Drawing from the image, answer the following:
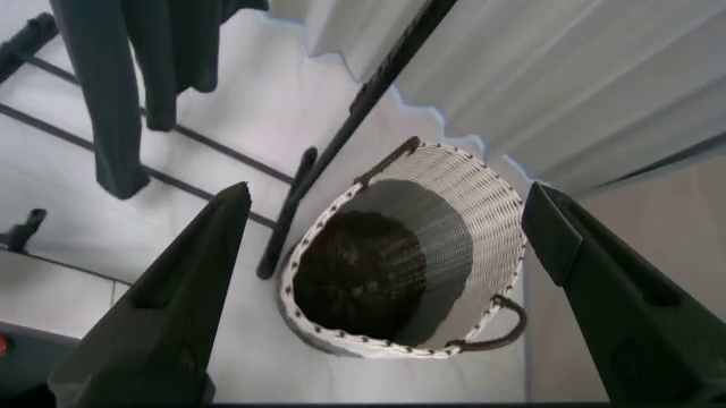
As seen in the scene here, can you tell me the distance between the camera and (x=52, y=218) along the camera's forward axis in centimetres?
76.9

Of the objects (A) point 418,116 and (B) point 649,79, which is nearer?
(B) point 649,79

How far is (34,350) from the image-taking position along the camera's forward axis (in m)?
0.51

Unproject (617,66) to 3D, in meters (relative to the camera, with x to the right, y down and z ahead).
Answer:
(0.732, -0.390, 1.029)

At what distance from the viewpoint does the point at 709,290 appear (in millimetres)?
884

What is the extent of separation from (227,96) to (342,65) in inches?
16.77

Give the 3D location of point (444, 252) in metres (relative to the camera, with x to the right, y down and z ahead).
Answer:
(0.210, 0.120, 0.915)

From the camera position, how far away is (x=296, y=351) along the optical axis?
34.57 inches

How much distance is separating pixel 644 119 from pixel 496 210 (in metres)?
0.75

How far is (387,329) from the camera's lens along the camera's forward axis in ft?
3.00

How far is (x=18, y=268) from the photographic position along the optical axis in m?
0.51

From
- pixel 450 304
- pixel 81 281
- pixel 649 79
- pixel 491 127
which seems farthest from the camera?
pixel 491 127

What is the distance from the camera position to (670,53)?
3.184 ft

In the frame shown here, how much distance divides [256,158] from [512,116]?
873 mm

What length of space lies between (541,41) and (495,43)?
129mm

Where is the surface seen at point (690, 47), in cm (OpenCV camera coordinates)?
(86.3, -40.9, 94.6)

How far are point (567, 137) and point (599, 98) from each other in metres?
0.19

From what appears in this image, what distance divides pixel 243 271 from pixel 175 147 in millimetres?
360

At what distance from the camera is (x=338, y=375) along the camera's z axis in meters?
0.90

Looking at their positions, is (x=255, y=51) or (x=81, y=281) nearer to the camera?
(x=81, y=281)

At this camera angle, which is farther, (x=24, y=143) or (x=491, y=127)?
(x=491, y=127)

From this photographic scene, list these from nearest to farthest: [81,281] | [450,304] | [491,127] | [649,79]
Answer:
[81,281], [450,304], [649,79], [491,127]

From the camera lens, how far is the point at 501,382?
1.11 metres
